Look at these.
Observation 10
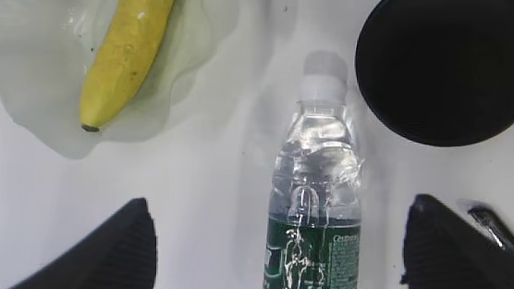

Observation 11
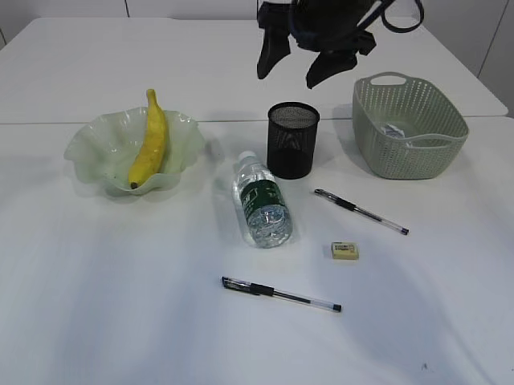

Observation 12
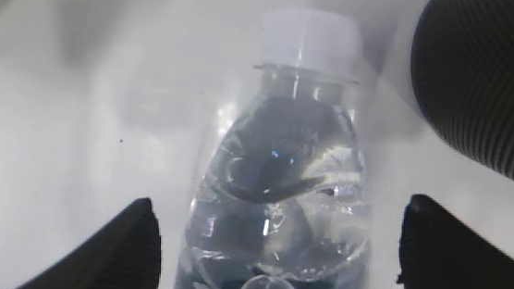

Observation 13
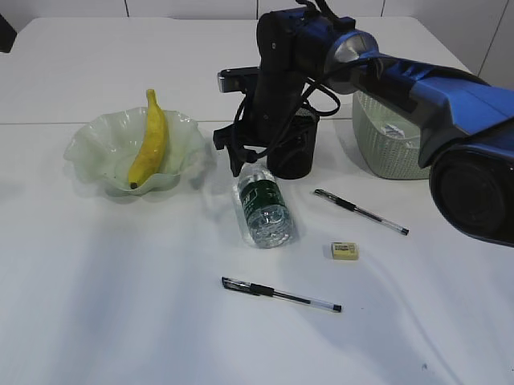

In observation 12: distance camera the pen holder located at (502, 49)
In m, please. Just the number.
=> 0.091
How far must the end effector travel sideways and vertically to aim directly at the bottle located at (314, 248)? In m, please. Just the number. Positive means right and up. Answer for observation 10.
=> [+0.024, -0.111]
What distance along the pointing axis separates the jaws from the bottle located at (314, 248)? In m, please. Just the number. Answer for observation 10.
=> 0.113
